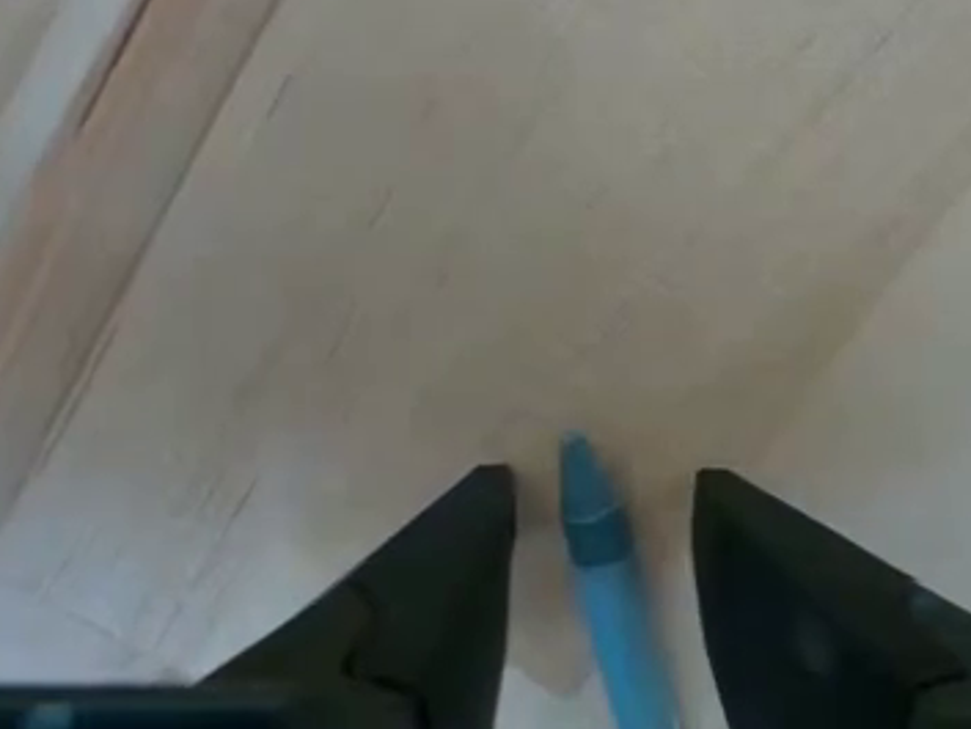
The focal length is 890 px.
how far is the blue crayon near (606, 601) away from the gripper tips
roughly 1 centimetre
